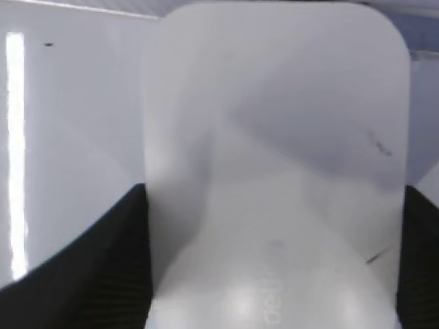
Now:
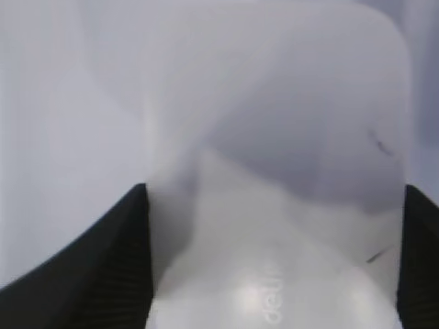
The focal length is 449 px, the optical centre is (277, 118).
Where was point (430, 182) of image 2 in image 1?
out of view
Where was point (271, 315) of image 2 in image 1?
moved
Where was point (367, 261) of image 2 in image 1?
moved
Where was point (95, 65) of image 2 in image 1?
hidden
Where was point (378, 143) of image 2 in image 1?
moved
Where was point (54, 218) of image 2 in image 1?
out of view
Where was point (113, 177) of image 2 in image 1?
out of view
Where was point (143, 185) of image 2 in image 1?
on the gripper
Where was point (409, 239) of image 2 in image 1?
on the gripper
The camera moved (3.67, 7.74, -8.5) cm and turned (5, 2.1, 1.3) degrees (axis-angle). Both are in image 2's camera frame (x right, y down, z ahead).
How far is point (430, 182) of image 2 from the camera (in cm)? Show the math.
Match in image 1: out of view, so can't triangulate
Depth by eye ~ 22.3 cm
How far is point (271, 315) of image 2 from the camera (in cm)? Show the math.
Match in image 1: it moved, so can't triangulate
Depth by eye ~ 10.8 cm
